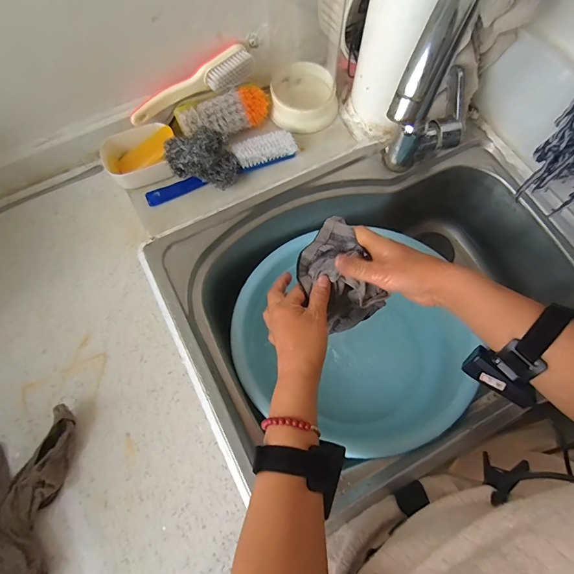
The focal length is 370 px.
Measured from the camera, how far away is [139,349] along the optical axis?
48.1 cm

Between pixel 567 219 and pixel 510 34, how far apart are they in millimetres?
262

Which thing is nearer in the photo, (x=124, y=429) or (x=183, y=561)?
(x=183, y=561)

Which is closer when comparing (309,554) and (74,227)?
(309,554)

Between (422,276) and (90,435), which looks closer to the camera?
(422,276)

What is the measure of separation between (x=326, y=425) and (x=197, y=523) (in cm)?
22.6

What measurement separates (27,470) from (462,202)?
0.74m

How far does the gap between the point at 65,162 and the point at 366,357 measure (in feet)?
1.83

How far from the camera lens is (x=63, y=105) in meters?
0.52

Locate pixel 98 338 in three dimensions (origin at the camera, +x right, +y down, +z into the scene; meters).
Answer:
(-0.244, 0.067, 0.485)

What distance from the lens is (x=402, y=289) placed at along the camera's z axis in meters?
0.40

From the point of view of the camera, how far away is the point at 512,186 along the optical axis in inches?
22.79

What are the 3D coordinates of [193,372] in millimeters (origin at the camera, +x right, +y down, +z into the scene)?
(-118, 107, 471)

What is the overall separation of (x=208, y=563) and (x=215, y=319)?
0.28 m

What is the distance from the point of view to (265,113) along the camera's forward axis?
22.84 inches

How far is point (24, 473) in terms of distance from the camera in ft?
1.37

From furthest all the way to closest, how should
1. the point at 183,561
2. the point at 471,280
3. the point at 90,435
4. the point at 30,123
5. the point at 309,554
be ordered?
the point at 30,123, the point at 90,435, the point at 183,561, the point at 471,280, the point at 309,554

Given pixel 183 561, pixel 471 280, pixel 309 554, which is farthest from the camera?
pixel 183 561

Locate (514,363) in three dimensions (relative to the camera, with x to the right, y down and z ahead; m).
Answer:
(0.214, 0.072, 0.353)

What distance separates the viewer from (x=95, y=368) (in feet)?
1.55

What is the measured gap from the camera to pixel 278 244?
602mm

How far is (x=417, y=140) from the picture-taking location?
1.687ft

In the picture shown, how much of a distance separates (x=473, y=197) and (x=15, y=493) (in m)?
0.75
